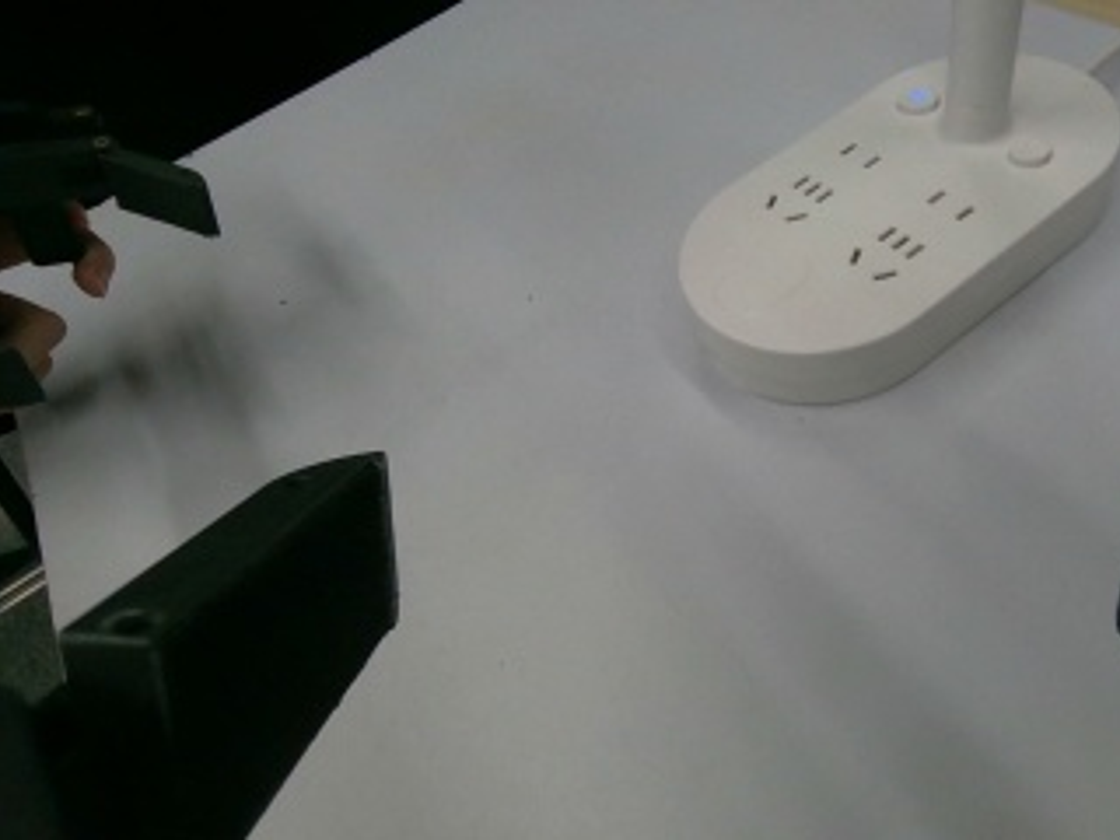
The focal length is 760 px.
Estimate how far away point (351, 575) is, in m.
0.083
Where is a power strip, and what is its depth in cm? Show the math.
Pixel: (866, 243)
Opposite edges: (708, 354), (1104, 90)
Size in pixels = √((1104 - 708)² + (354 - 90)²) = 476 px
Physical size ≈ 17.7 cm
Depth = focal length × physical size / size in pixels = 760 × 17.7 / 476 = 28.3 cm
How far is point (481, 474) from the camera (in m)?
0.281
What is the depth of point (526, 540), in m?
0.261
